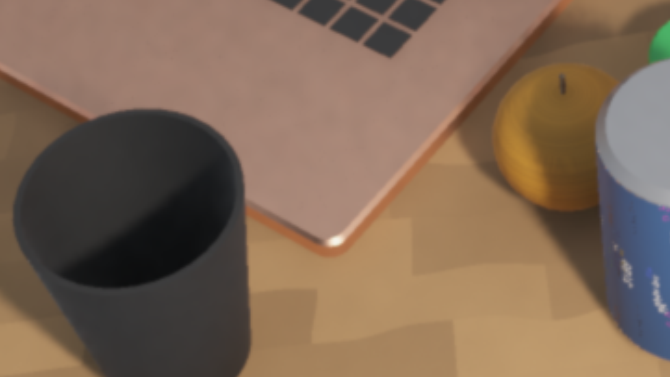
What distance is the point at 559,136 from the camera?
0.936 metres

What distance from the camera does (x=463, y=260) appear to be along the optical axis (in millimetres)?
969

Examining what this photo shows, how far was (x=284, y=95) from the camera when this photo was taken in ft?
3.358

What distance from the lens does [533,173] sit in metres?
0.945

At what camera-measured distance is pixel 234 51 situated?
1.044 m

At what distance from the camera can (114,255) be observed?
953 millimetres

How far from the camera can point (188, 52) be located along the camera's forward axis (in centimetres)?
104.8
